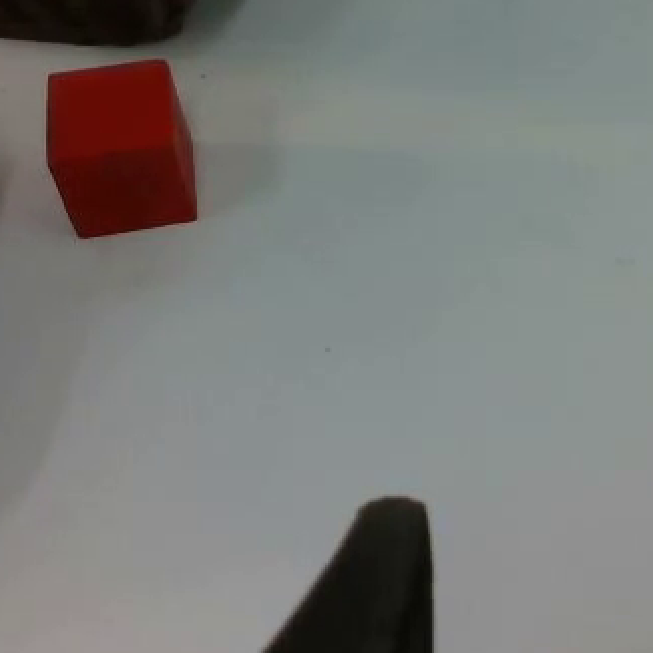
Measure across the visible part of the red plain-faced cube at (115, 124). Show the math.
Real size: about 6.6 cm
Endpoints: (107, 66), (131, 229)
Size in pixels = sqrt((131 - 107)^2 + (229 - 66)^2) = 165 px
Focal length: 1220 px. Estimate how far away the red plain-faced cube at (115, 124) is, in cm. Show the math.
Depth = focal length * real size / size in pixels = 1220 * 6.6 / 165 = 48.8 cm
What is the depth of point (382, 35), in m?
0.583
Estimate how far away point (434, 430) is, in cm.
43.9
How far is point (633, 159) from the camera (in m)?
0.525
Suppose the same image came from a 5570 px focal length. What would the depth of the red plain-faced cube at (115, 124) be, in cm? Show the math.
Depth = focal length * real size / size in pixels = 5570 * 6.6 / 165 = 222.8 cm
